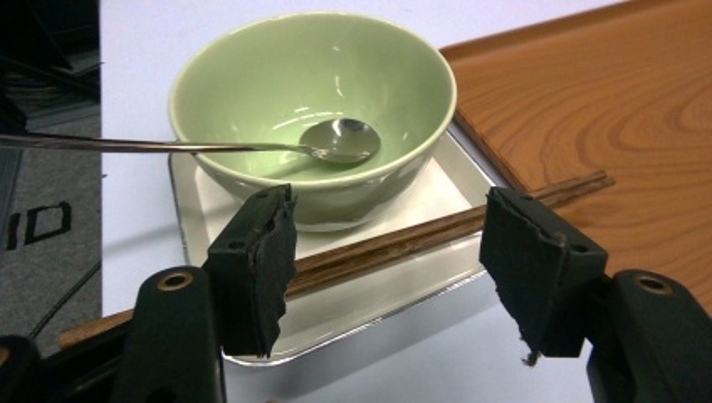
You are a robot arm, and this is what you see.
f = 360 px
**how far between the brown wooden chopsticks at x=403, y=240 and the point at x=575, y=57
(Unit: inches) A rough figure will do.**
9

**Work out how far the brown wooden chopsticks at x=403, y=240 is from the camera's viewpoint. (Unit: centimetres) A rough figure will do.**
16

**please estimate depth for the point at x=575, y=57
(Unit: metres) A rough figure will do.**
0.27

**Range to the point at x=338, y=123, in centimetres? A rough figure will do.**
20

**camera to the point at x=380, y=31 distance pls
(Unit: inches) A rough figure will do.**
7

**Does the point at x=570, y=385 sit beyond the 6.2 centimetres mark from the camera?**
yes

